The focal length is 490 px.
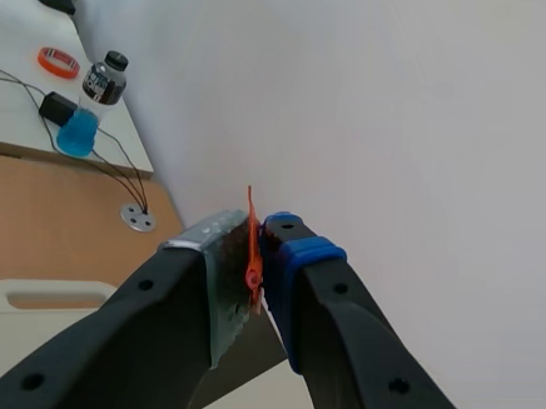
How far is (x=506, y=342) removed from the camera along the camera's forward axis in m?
0.561

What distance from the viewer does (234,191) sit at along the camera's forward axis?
0.936 metres

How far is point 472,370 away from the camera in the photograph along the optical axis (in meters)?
0.585

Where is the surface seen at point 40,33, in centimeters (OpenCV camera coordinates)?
(-56.1, -41.5, 122.8)

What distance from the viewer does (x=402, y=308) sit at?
2.177 ft

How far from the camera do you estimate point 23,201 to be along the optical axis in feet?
2.765

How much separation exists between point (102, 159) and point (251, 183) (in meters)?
0.334

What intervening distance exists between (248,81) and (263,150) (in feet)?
0.474

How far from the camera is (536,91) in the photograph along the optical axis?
56.2 cm

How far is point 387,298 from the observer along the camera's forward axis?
2.241 feet

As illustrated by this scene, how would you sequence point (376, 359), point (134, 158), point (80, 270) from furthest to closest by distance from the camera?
point (134, 158) > point (80, 270) > point (376, 359)

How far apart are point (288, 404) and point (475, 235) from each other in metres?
0.307

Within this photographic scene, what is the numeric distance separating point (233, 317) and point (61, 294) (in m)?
0.434

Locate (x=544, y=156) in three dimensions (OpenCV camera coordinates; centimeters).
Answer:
(31.6, -5.6, 55.0)

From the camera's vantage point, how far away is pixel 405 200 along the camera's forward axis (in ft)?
2.221

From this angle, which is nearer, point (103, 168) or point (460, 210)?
point (460, 210)

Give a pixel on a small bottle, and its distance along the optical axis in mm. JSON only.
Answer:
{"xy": [87, 109], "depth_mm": 961}

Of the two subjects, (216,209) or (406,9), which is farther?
(216,209)
